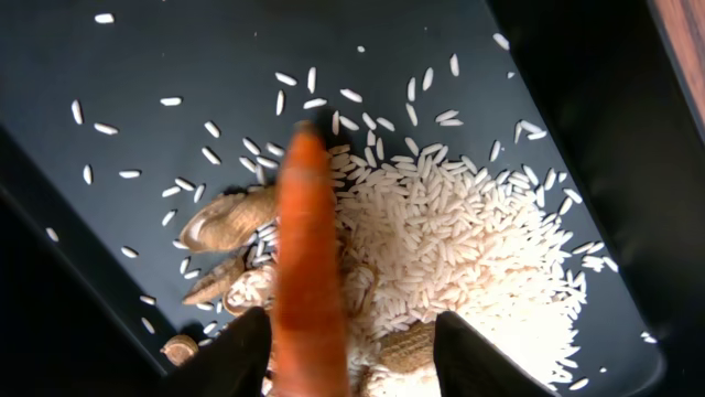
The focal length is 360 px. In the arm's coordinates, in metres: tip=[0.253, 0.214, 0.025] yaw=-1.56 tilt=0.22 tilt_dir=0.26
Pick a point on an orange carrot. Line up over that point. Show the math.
Orange carrot: pixel (306, 319)
Where the gripper would land: (353, 291)
Error right in the image ≈ -0.012 m
Error up in the image ≈ -0.001 m
Image right, in the arm's axes = (cos(yaw), sin(yaw)) = (cos(-1.56), sin(-1.56)) = (0.011, -1.000)
Image up, in the arm's axes = (-sin(yaw), cos(yaw)) = (1.000, 0.011)
Move = error right × image right + error up × image up = -0.012 × (0.011, -1.000) + (-0.001) × (1.000, 0.011) = (-0.001, 0.012) m
Goal = tip + move = (0.253, 0.214) + (-0.001, 0.012) = (0.252, 0.226) m
Length of the move = √((-0.001)² + 0.012²) = 0.012 m
Lined up to begin with (within 0.02 m)? 0.012 < 0.02, so yes
